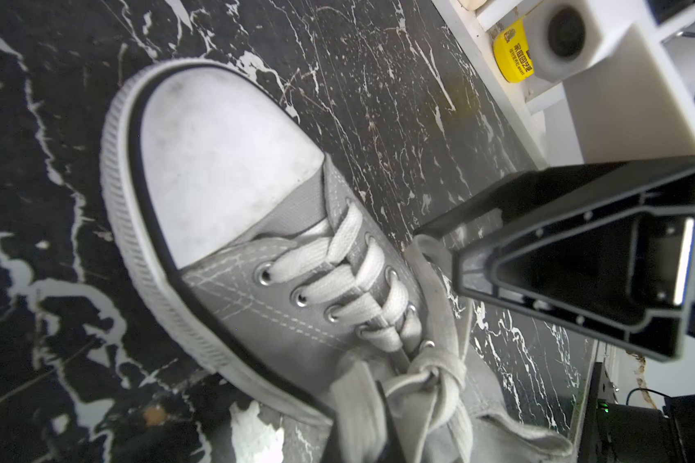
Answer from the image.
Q: How do I get my jaws over to the shoe at pixel column 271, row 275? Need all three directions.
A: left: 3.2 centimeters / up: 3.6 centimeters / forward: 1.6 centimeters
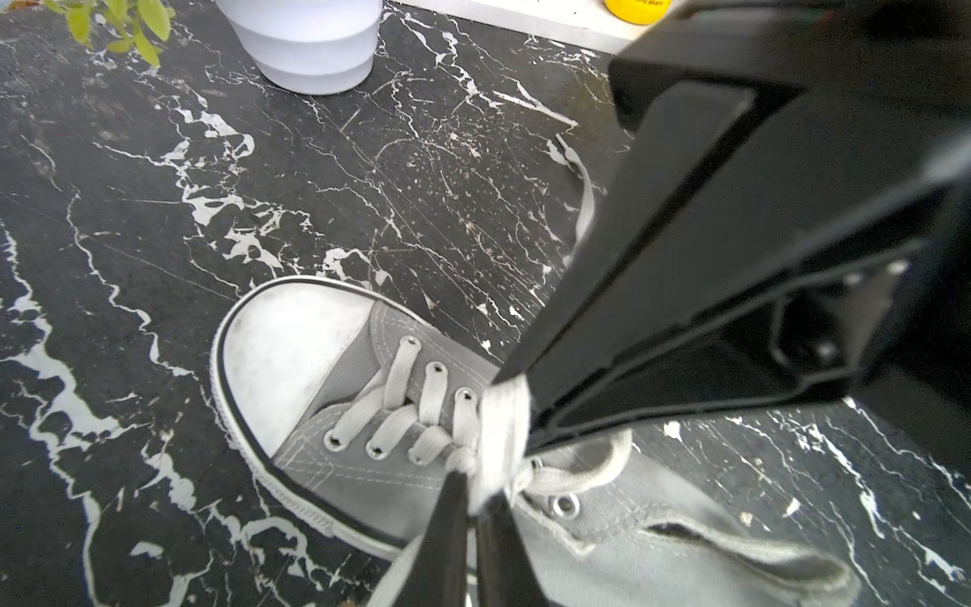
Q: How do I get my jaws over to the white toe cap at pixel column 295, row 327? Need all three directions.
A: left: 7.4 centimeters / up: 1.4 centimeters / forward: 5.7 centimeters
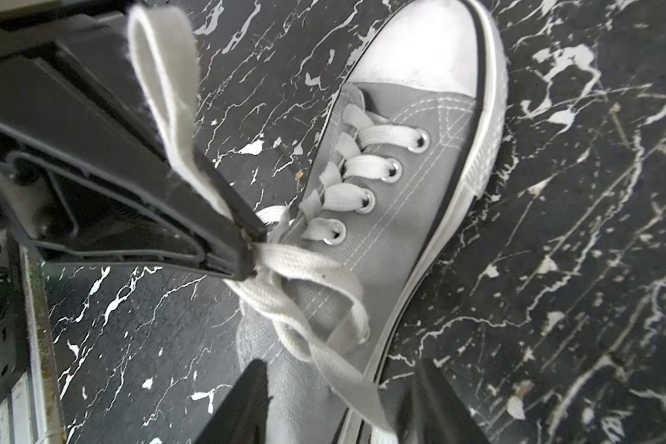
Q: How do I get my jaws over to the white toe cap? Need all three directions.
A: right: 2.9 centimeters / up: 7.0 centimeters / forward: 9.6 centimeters
